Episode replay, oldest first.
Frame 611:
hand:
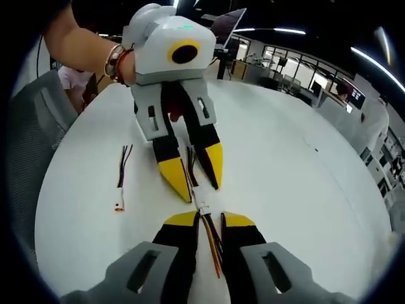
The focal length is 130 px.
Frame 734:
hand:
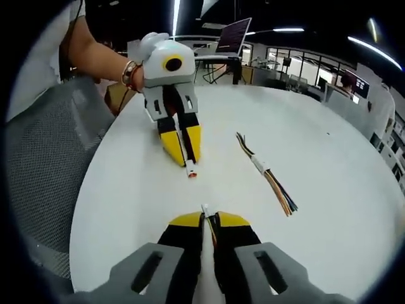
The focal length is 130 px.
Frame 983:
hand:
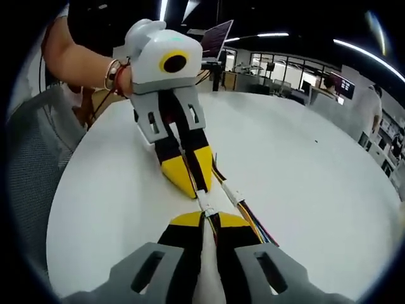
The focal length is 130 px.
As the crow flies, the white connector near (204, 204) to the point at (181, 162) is 50 millimetres.
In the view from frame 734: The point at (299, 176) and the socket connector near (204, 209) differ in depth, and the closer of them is the socket connector near (204, 209).
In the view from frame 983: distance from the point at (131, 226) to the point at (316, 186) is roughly 259 millimetres
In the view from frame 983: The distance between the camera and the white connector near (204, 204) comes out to 134 millimetres.
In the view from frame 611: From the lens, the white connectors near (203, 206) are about 130 millimetres away.
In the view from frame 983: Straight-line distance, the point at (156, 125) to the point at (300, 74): 5710 millimetres.
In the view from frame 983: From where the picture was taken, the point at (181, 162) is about 131 millimetres away.
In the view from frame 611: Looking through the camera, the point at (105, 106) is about 258 millimetres away.
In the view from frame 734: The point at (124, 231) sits 102 millimetres from the camera.
